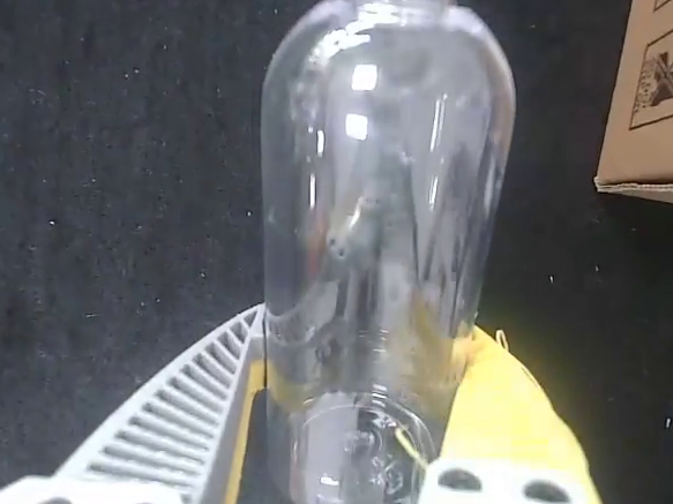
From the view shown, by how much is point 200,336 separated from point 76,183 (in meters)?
0.062

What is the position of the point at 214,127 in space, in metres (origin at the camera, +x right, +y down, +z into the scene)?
(-0.038, -0.039, 0.163)

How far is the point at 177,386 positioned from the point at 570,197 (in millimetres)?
127

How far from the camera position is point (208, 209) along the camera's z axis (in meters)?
0.165

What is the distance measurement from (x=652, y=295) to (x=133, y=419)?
15.2 centimetres

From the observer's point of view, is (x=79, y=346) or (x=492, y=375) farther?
(x=79, y=346)

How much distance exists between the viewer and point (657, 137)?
0.429 feet

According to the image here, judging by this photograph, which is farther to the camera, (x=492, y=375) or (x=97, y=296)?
(x=97, y=296)

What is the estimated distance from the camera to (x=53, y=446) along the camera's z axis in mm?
170

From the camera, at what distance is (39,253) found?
16.6cm

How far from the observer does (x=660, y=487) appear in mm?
166

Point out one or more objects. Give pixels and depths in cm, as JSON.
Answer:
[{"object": "box", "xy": [663, 92], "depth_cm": 13.2}]

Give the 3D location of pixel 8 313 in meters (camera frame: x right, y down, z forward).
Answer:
(-0.105, 0.020, 0.168)

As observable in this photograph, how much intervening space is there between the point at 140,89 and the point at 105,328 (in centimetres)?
7.6

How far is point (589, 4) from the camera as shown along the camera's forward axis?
159mm

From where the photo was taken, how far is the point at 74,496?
0.238ft

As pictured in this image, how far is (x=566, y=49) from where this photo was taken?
0.160 metres
